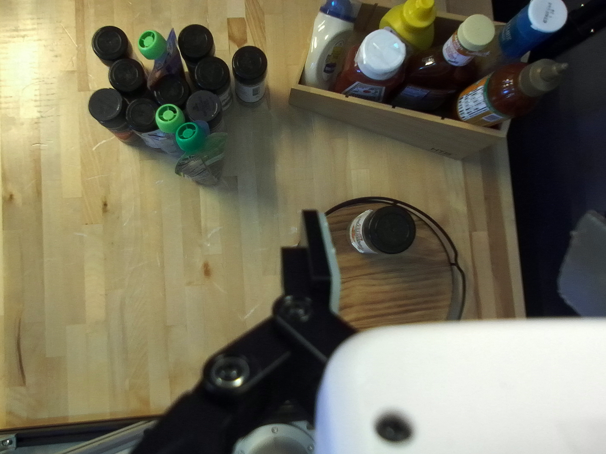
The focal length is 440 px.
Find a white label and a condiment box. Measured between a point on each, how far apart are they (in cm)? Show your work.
White label: pixel (369, 92), depth ~ 57.4 cm
Condiment box: pixel (434, 133), depth ~ 59.0 cm
Difference in the image plane ~ 10.3 cm
Depth difference = 59.0 - 57.4 = 1.6 cm
Distance = sqrt(difference in the image plane**2 + depth difference**2) = sqrt(10.3**2 + 1.6**2) = 10.4 cm
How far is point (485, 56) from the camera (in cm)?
53.2
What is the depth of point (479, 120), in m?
0.527
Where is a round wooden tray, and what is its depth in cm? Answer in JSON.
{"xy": [397, 284], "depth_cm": 62.0}
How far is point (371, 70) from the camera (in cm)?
51.6
